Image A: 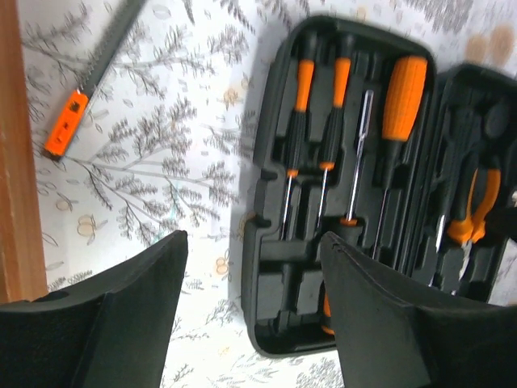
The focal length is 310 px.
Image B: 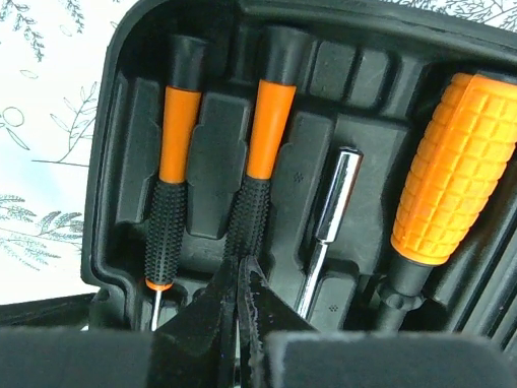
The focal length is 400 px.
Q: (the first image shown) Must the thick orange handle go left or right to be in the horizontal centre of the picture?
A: right
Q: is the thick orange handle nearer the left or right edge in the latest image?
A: right
